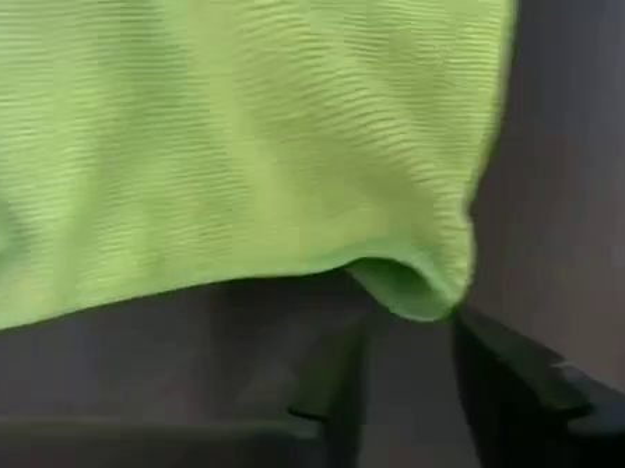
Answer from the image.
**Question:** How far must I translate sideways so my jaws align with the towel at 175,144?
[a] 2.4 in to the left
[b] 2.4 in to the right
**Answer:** a

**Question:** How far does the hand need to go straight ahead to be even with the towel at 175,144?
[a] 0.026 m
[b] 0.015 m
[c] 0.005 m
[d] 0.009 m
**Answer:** a

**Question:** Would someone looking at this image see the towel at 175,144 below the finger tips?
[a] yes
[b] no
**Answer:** b

